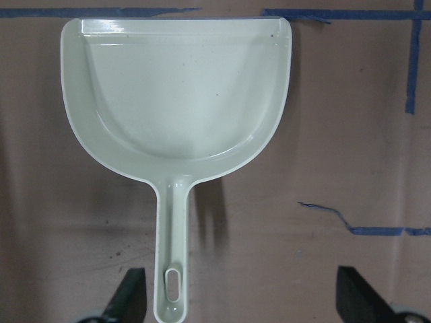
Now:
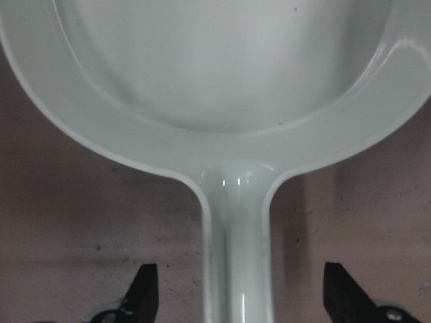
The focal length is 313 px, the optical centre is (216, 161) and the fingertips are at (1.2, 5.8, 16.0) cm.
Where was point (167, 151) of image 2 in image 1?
[144, 170]
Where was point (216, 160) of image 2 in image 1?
[168, 175]
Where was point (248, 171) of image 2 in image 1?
[181, 179]
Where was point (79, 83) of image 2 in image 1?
[101, 131]
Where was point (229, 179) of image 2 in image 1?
[173, 184]
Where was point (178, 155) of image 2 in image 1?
[150, 172]
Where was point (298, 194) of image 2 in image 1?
[220, 194]
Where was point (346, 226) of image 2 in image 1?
[249, 214]
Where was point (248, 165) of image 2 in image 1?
[182, 177]
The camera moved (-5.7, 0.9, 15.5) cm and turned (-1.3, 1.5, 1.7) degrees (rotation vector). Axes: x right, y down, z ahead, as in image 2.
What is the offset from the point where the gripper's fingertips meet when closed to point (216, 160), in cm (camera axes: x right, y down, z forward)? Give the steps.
Same point in image 1: (168, 175)
Lens distortion: small
With the camera's turn undone = (168, 175) rotated by (1.3, -1.5, -1.7) degrees = (160, 169)
Parallax in x = 160 − 216 = -56 px
Pixels from centre = 160 − 216 = -56 px
Depth = (focal length × move right − pixels from centre × move ahead) / parallax = (313 × (-5.7) − (-56) × 15.5) / (-56) = (-1784.1 − (-868)) / (-56) = -916.1 / (-56) = 16.4 cm
Right of the camera = (x − centre x) × depth / focal length = (216 − 216) × 16.4 / 313 = 0.0 cm
Down from the camera = (y − centre y) × depth / focal length = (160 − 161) × 16.4 / 313 = -0.1 cm
From the fingertips = (right, down, depth) − fingertips = (0.0, -0.1, 16.4) − (1.2, 5.8, 16.0) = (-1.2, -5.9, 0.4) cm
Between the fingers? no
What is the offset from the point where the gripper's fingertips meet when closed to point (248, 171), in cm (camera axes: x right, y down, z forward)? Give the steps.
Same point in image 1: (181, 179)
Lens distortion: small
With the camera's turn undone = (181, 179) rotated by (1.3, -1.5, -1.7) degrees = (173, 173)
Parallax in x = 173 − 248 = -75 px
Pixels from centre = 173 − 216 = -43 px
Depth = (focal length × move right − pixels from centre × move ahead) / parallax = (313 × (-5.7) − (-43) × 15.5) / (-75) = (-1784.1 − (-666.5)) / (-75) = -1117.6 / (-75) = 14.9 cm
Right of the camera = (x − centre x) × depth / focal length = (248 − 216) × 14.9 / 313 = 1.5 cm
Down from the camera = (y − centre y) × depth / focal length = (171 − 161) × 14.9 / 313 = 0.5 cm
From the fingertips = (right, down, depth) − fingertips = (1.5, 0.5, 14.9) − (1.2, 5.8, 16.0) = (0.3, -5.3, -1.1) cm
Between the fingers? no
